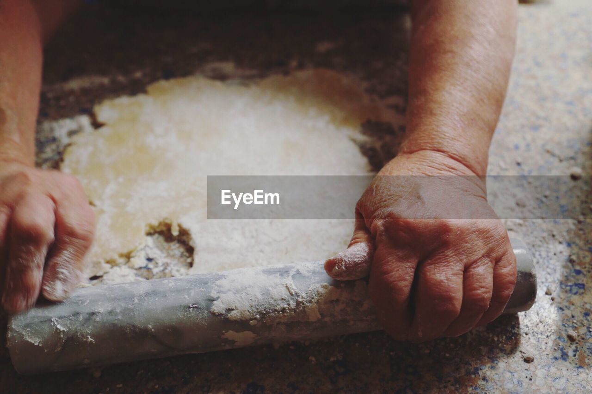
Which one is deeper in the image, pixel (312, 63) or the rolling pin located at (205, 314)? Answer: pixel (312, 63)
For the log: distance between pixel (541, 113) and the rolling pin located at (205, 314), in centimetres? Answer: about 40.8 cm
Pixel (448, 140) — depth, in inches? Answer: about 20.7 in
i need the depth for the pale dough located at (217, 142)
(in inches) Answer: about 24.4 in
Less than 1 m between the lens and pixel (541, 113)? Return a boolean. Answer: true
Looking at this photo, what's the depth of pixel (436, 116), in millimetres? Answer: about 539 mm
